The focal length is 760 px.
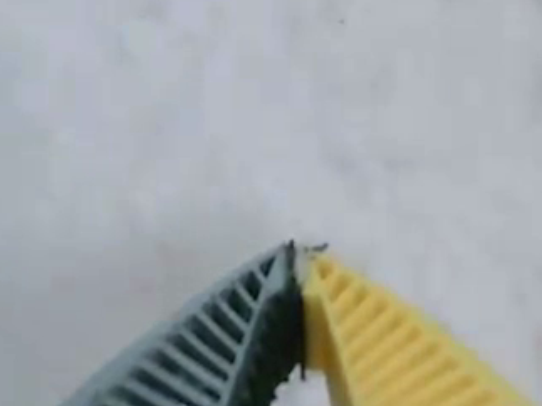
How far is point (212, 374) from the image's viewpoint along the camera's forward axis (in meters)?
0.10

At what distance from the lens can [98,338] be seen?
6.60 inches

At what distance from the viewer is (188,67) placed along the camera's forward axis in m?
0.18

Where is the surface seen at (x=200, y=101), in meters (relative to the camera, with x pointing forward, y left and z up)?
(0.178, 0.016, 0.024)

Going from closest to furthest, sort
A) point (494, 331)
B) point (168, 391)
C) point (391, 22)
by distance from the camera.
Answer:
point (168, 391), point (494, 331), point (391, 22)

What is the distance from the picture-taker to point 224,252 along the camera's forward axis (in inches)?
6.61

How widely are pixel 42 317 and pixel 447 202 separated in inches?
3.55

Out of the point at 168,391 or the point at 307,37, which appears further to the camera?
the point at 307,37

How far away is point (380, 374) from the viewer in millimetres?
100

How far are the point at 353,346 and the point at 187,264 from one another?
7.0cm

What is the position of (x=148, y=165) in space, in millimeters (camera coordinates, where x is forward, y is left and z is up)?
(176, 28, 9)

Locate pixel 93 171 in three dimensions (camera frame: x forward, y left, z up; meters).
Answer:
(0.178, 0.040, 0.007)

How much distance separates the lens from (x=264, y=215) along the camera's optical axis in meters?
0.17

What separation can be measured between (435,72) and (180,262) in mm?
71

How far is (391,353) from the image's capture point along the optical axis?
103 mm

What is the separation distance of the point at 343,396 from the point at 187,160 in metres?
0.09

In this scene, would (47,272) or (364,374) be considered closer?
(364,374)

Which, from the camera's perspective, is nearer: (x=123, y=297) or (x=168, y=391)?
(x=168, y=391)

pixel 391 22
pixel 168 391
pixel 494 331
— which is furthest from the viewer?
pixel 391 22

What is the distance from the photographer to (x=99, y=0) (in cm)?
19.0

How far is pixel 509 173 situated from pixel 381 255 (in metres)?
0.03

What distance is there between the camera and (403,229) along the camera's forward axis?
162mm
